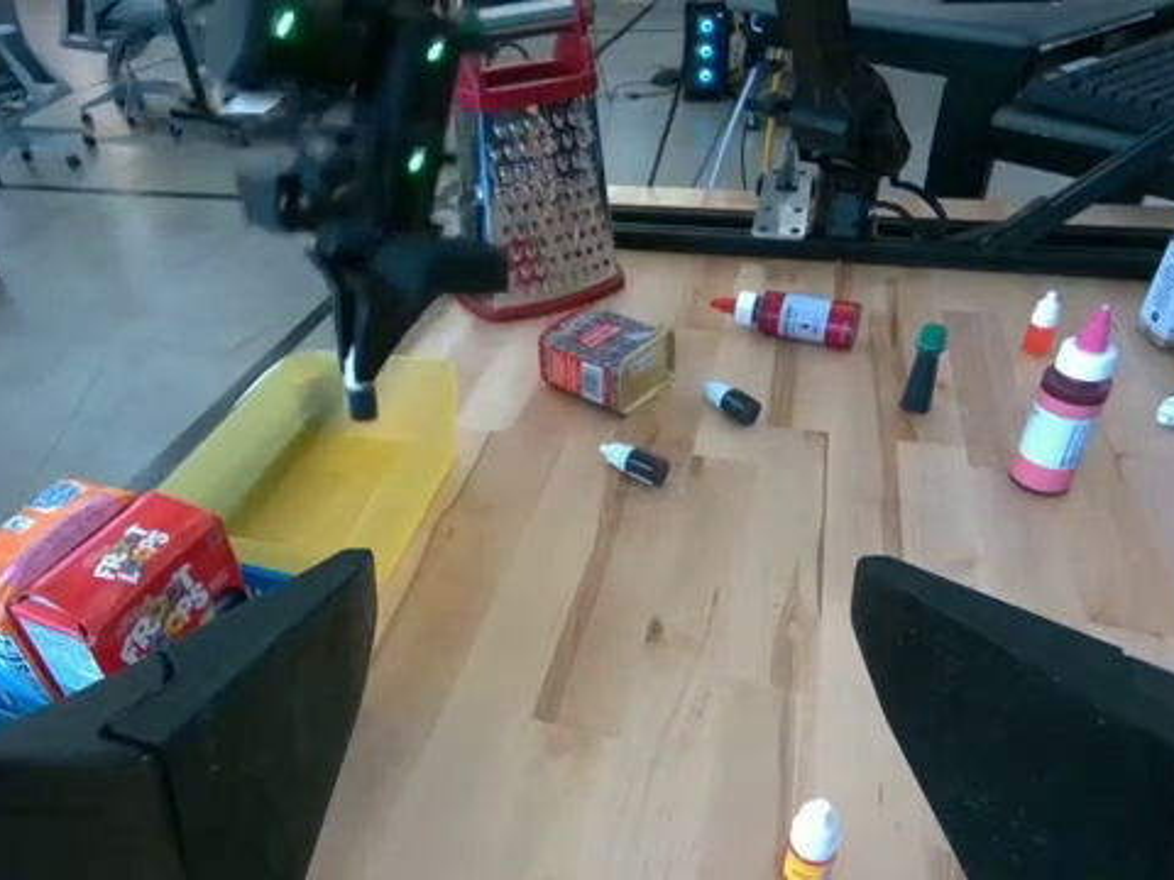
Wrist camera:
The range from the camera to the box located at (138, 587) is 0.302 metres.
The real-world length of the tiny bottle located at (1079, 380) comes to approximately 0.099 metres.
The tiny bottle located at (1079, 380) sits 0.388 metres from the camera.
